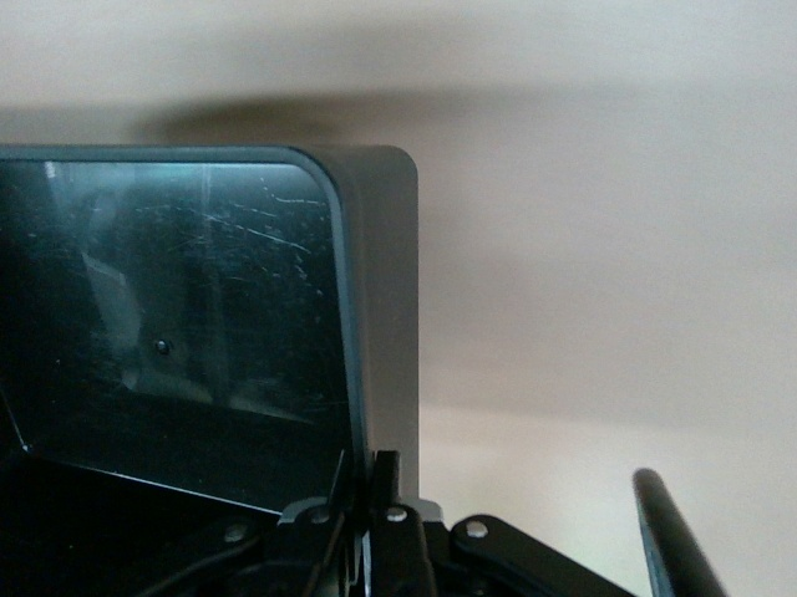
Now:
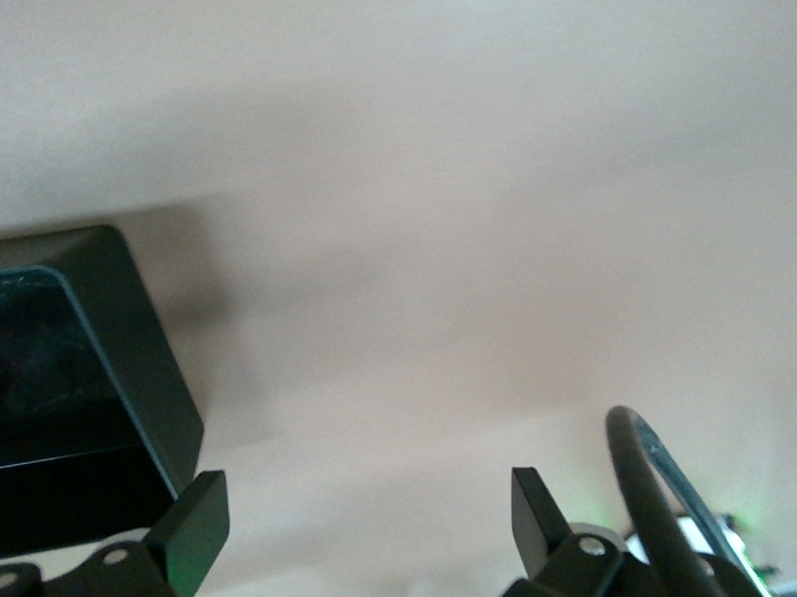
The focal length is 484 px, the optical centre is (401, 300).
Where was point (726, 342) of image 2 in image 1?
[624, 459]
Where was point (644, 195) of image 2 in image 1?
[548, 276]
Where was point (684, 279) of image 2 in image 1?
[583, 378]
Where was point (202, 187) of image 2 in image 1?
[93, 136]
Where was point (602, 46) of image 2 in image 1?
[517, 98]
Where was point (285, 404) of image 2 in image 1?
hidden
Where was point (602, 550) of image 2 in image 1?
on the gripper
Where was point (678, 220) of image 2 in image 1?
[584, 315]
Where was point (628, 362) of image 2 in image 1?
[508, 441]
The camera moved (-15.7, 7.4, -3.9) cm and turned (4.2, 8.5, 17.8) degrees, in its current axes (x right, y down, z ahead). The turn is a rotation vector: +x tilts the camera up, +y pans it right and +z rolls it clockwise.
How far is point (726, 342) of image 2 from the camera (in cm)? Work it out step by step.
In image 1: (624, 459)
Lens distortion: small
Without the rotation = (624, 459) rotated by (-4.2, -8.5, -17.8) degrees = (587, 425)
Shift in x = 587 − 726 = -139 px
Pixels from centre = 587 − 401 = 186 px
Depth = (focal length × move right − pixels from centre × move ahead) ÷ shift = (484 × (-15.7) − 186 × (-3.9)) ÷ (-139) = (-7598.8 − (-725.4)) ÷ (-139) = -6873.4 ÷ (-139) = 49.4 cm
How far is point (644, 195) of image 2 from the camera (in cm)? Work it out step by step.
In image 1: (548, 276)
Lens distortion: small
Without the rotation = (548, 276) rotated by (-4.2, -8.5, -17.8) degrees = (465, 280)
Shift in x = 465 − 644 = -179 px
Pixels from centre = 465 − 401 = 64 px
Depth = (focal length × move right − pixels from centre × move ahead) ÷ shift = (484 × (-15.7) − 64 × (-3.9)) ÷ (-179) = (-7598.8 − (-249.6)) ÷ (-179) = -7349.2 ÷ (-179) = 41.1 cm
